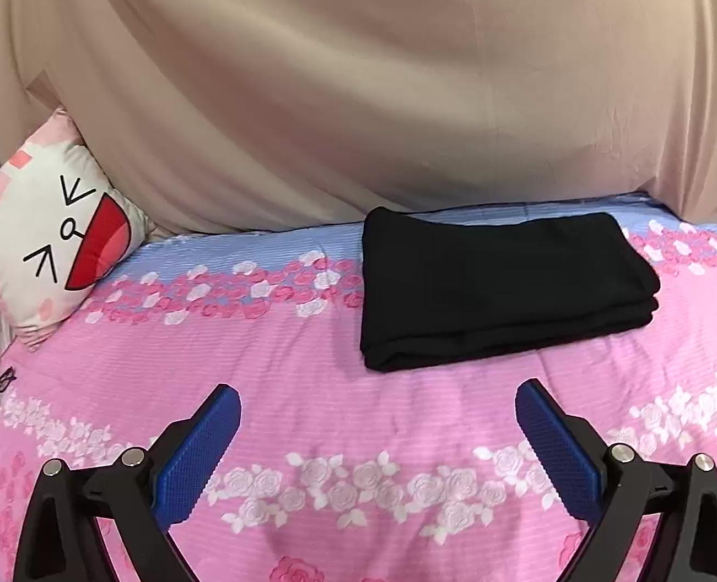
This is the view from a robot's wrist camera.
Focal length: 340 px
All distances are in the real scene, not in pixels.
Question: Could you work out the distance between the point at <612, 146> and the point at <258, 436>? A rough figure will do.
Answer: 55 cm

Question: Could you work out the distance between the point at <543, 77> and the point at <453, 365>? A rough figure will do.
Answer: 34 cm

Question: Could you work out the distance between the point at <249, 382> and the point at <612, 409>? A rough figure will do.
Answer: 33 cm

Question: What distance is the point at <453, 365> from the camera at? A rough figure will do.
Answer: 29 cm

